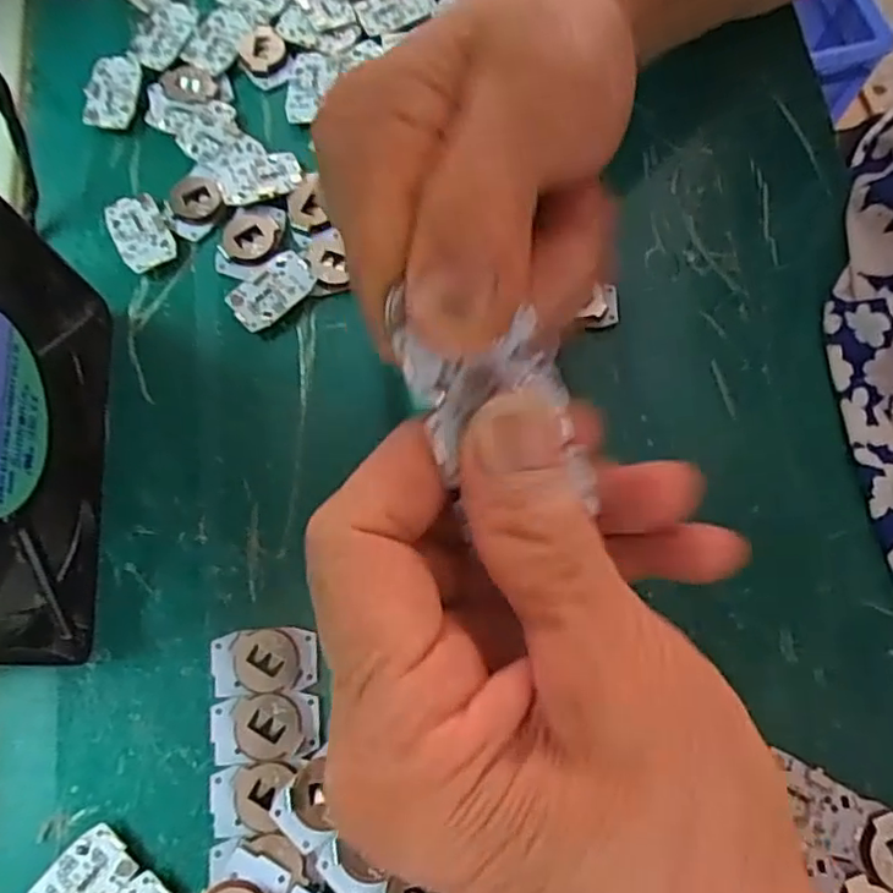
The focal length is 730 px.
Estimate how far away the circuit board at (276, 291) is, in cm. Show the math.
Edge pixels: (236, 319), (307, 263)
Physical size ≈ 3.1 cm
Size in the image = √((307 − 236)² + (319 − 263)²) = 90 px
Depth = focal length × physical size / size in the image = 730 × 3.1 / 90 = 25.1 cm
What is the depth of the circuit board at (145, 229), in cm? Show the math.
Edge pixels: (124, 197), (156, 268)
Physical size ≈ 2.7 cm
Size in the image = √((156 − 124)² + (268 − 197)²) = 78 px
Depth = focal length × physical size / size in the image = 730 × 2.7 / 78 = 25.3 cm
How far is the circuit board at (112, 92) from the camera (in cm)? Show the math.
Edge pixels: (114, 55), (114, 131)
Physical size ≈ 2.8 cm
Size in the image = 131 − 55 = 76 px
Depth = focal length × physical size / size in the image = 730 × 2.8 / 76 = 26.9 cm
